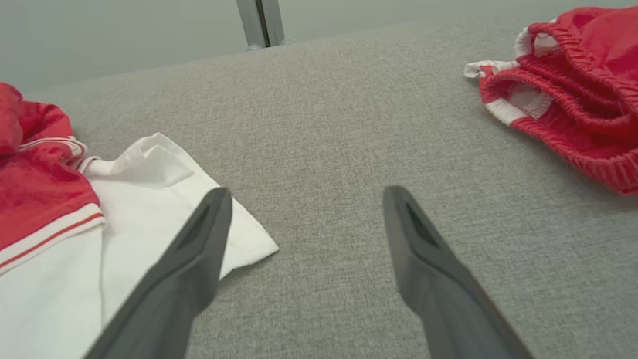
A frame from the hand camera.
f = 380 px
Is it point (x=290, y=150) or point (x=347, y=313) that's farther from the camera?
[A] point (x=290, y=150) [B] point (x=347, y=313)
A
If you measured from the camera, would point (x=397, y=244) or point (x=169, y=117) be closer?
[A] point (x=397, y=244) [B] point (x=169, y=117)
A
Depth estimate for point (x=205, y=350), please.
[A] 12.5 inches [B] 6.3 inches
B
